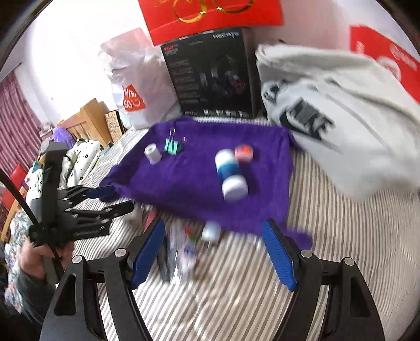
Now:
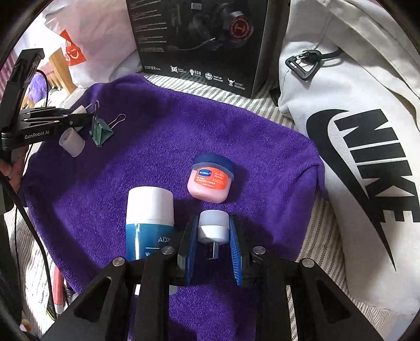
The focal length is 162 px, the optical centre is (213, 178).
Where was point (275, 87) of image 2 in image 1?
[264, 110]
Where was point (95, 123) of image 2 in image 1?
[171, 142]
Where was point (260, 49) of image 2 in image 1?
[251, 92]
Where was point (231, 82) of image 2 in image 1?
[240, 113]
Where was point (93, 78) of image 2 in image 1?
[147, 121]
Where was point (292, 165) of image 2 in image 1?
[277, 139]
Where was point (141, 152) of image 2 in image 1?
[204, 152]
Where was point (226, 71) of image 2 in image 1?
[236, 108]
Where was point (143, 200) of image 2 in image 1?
[219, 157]
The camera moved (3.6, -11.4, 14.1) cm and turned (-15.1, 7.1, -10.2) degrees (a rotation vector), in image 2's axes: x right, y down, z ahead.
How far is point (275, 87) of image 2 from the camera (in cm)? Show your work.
Match in image 1: (264, 110)
Lens distortion: too large to triangulate
Depth by eye ≈ 21.0 cm
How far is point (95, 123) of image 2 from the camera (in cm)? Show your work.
Match in image 1: (171, 142)
Lens distortion: too large to triangulate
Depth by eye ≈ 15.3 cm
